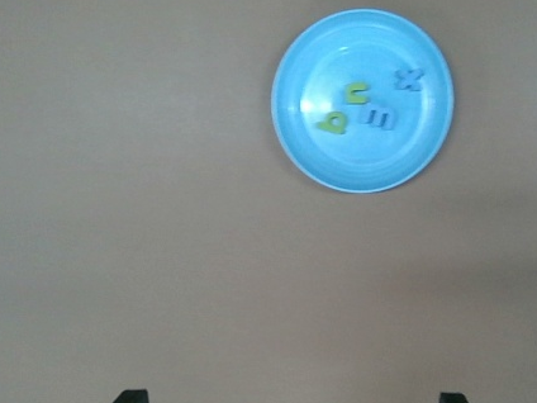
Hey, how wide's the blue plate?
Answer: about 20.3 cm
